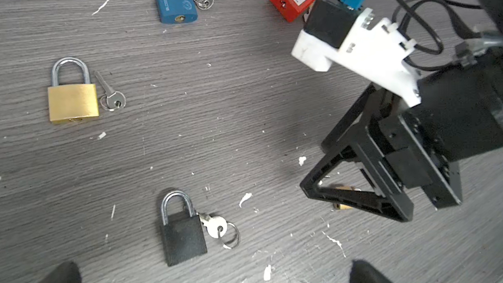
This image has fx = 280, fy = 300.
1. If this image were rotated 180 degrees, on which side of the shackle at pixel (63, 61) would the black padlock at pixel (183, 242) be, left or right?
Left.
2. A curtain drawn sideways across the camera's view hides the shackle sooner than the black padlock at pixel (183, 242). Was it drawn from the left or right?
Left.
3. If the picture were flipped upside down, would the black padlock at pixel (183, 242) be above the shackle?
Yes.
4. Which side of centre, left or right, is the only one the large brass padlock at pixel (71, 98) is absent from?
Right.
